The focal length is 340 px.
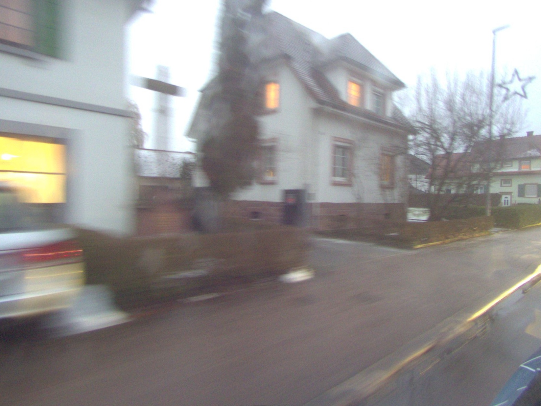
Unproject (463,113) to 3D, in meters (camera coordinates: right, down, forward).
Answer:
(7.15, -3.19, 12.60)

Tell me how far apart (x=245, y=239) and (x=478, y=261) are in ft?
19.6

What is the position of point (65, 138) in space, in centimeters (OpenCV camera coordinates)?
(-440, -133, 706)

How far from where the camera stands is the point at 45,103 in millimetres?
6832

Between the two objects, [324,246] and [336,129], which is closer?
[324,246]

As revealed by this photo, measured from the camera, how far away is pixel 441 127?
45.1 ft

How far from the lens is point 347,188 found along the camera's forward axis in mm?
13889

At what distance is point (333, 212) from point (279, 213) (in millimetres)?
2130

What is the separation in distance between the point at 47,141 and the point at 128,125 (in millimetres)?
1739

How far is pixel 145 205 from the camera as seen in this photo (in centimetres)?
685

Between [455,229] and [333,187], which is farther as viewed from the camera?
[333,187]

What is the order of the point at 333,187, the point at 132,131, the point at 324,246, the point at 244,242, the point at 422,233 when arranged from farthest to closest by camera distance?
the point at 333,187 → the point at 422,233 → the point at 324,246 → the point at 132,131 → the point at 244,242

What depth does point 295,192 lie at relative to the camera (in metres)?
12.7

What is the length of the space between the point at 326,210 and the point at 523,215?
38.1ft

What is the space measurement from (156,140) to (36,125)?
2376 mm

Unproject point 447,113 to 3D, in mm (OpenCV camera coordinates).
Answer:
(6663, -3229, 12786)

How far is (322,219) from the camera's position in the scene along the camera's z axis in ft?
42.1

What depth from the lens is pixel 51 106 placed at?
22.6 feet

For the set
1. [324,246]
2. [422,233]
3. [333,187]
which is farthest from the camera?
[333,187]

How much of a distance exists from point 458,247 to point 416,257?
2.69 meters

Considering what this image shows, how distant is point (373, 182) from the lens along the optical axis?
49.8 feet

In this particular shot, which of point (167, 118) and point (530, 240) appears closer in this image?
point (167, 118)

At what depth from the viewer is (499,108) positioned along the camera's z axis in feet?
39.7
